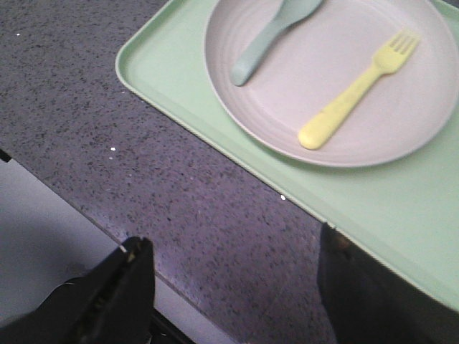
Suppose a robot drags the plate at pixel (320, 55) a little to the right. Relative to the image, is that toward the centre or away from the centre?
Away from the centre
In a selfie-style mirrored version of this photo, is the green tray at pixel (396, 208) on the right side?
No
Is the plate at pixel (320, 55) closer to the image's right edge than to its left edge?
Yes
